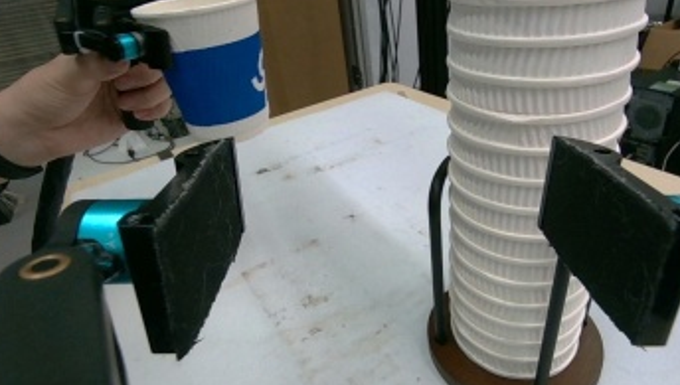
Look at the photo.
As far as I can tell, pixel column 340, row 70 is 2.078 m from the camera.
The distance from the camera to pixel column 649, row 170 exceeds that to pixel column 137, row 44 by 0.197 m.
The camera sees pixel column 414, row 145 at a depth of 0.557 m.
The estimated distance from pixel column 649, row 170 to pixel column 493, row 314 is 0.353 m.
